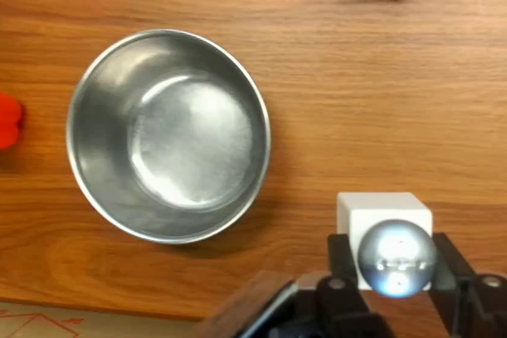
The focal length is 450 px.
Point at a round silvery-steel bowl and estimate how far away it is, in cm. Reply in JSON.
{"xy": [169, 136], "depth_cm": 29.7}
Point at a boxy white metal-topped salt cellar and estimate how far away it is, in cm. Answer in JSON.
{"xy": [392, 240], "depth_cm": 15.1}
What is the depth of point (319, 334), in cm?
11.8
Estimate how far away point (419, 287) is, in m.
0.152
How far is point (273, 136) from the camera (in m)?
0.292
